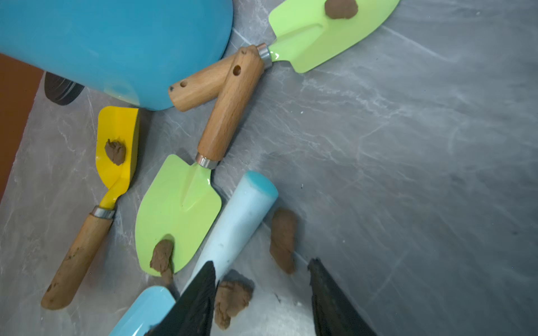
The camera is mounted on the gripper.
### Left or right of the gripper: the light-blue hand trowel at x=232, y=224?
My answer: left.

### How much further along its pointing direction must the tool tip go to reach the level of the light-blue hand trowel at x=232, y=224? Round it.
Close to 1 inch.

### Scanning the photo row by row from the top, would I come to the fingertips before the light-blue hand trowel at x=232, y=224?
No.

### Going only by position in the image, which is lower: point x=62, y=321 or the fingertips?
In the image, point x=62, y=321 appears lower than the fingertips.

